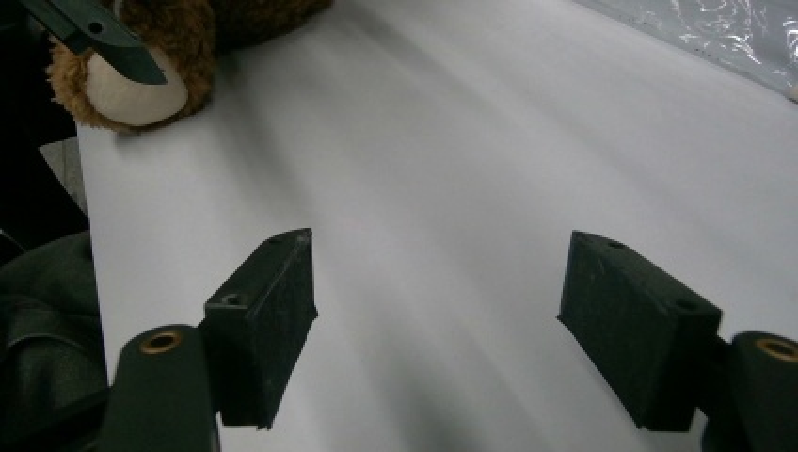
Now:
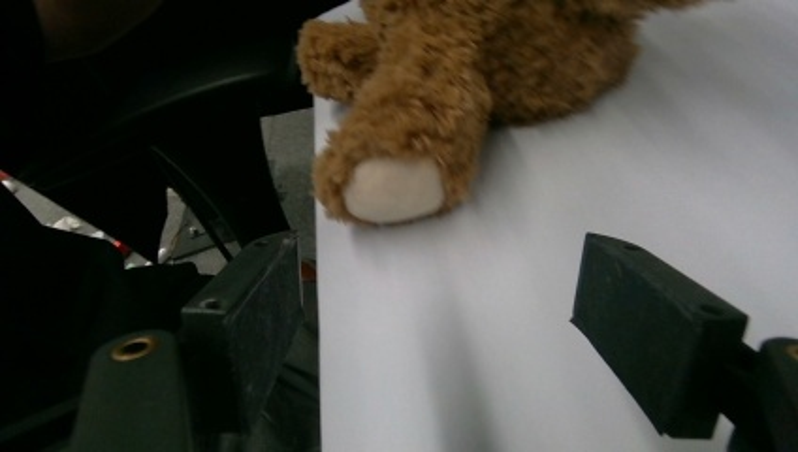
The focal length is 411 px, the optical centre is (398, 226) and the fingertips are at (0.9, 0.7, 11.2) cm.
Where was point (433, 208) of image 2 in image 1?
[183, 106]
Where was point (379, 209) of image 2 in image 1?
[131, 110]
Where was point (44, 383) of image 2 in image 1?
out of view
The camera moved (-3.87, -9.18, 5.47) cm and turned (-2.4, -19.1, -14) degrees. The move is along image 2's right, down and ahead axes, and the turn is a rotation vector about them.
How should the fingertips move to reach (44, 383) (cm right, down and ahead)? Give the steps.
In image 1: out of view, so can't triangulate
Depth by eye ≈ 20.1 cm
Right of the camera ≈ -17.5 cm
Down from the camera ≈ 7.8 cm
From the fingertips = (right, down, depth) - fingertips = (-17.5, 7.8, 20.1) - (0.9, 0.7, 11.2) = (-18.4, 7.1, 8.9) cm
Between the fingers? no
